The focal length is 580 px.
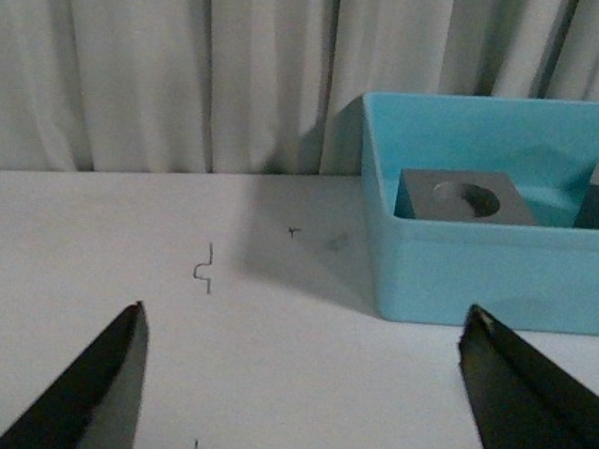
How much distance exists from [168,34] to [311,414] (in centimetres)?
36.9

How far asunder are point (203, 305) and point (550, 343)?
27.2 centimetres

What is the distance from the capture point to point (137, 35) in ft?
1.772

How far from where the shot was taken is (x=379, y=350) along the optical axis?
0.454 meters

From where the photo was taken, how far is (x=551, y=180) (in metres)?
0.653

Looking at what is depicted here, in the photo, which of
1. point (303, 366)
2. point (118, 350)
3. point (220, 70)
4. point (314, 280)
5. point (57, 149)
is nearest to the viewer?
point (118, 350)

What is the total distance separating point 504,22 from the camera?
0.574 metres

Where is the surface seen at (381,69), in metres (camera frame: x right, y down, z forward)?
(0.080, -0.154, 0.580)

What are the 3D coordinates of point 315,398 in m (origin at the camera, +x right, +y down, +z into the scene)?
(0.010, 0.120, 0.413)

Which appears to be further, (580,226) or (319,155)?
(319,155)

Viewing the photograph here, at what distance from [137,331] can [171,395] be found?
33.5 cm

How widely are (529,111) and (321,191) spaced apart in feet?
0.739

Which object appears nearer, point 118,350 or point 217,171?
point 118,350

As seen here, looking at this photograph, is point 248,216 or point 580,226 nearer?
point 580,226

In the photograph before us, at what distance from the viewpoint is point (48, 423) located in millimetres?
69

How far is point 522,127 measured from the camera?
618mm

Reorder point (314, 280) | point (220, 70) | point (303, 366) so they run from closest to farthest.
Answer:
1. point (303, 366)
2. point (314, 280)
3. point (220, 70)

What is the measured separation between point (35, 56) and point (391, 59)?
35.2 cm

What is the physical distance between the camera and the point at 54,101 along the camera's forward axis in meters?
0.582

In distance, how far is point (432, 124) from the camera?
0.615 metres

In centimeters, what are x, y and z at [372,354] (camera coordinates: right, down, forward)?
(5.3, 9.7, 44.9)

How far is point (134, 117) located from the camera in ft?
1.956

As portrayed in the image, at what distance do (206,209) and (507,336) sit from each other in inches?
20.28
